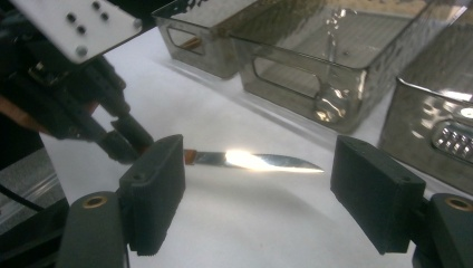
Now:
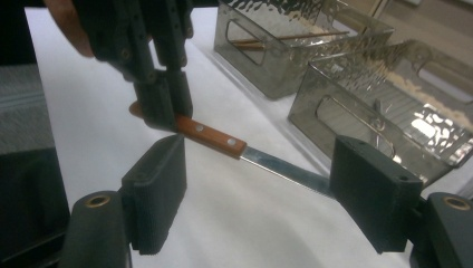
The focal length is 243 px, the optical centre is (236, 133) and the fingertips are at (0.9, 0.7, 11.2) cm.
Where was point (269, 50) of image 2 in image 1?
[204, 39]
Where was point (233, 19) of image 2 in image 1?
[169, 26]
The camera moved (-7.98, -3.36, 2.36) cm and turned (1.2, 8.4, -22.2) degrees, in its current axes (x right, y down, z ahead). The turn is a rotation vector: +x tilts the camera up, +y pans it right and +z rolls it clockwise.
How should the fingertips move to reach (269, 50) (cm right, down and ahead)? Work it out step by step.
Match in image 1: (204, 39)
Lens distortion: small
With the camera's turn undone = (204, 39) rotated by (-1.2, -8.4, 22.2) degrees = (206, 31)
Disparity in x = 206 - 269 = -63 px
Pixels from centre = 206 - 236 = -30 px
Depth = (focal length * move right - pixels from centre * move ahead) / disparity = (243 * (-7.98) - (-30) * 2.36) / (-63) = (-1939.14 - (-70.8)) / (-63) = -1868.34 / (-63) = 29.7 cm
Right of the camera = (x - centre x) * depth / focal length = (269 - 236) * 29.7 / 243 = 4.0 cm
Down from the camera = (y - centre y) * depth / focal length = (50 - 133) * 29.7 / 243 = -10.1 cm
From the fingertips = (right, down, depth) - fingertips = (4.0, -10.1, 29.7) - (0.9, 0.7, 11.2) = (3.1, -10.8, 18.5) cm
Would closing now pinch that exact spot? no
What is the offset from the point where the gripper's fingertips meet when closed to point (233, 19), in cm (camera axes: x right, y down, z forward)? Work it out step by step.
Match in image 1: (169, 26)
Lens distortion: small
With the camera's turn undone = (169, 26) rotated by (-1.2, -8.4, 22.2) degrees = (178, 3)
Disparity in x = 178 - 233 = -55 px
Pixels from centre = 178 - 236 = -58 px
Depth = (focal length * move right - pixels from centre * move ahead) / disparity = (243 * (-7.98) - (-58) * 2.36) / (-55) = (-1939.14 - (-136.88)) / (-55) = -1802.26 / (-55) = 32.8 cm
Right of the camera ≈ -0.3 cm
Down from the camera ≈ -15.5 cm
From the fingertips = (right, down, depth) - fingertips = (-0.3, -15.5, 32.8) - (0.9, 0.7, 11.2) = (-1.2, -16.2, 21.6) cm
Would closing now pinch that exact spot? no
